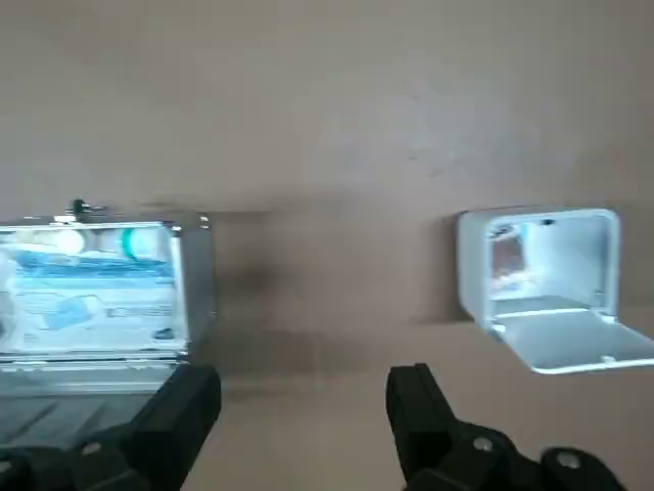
Operator: What's the depth of pixel (512,99) in this frame? Roughly is fine.
Robot: About 51 centimeters.
Operator: What distance is pixel (548,281) from the camera at? Roughly is fine.
Robot: About 55 centimeters.
Operator: Where along the depth axis is pixel (531,240), counting from the camera? Roughly is fine.
Robot: About 54 centimeters.
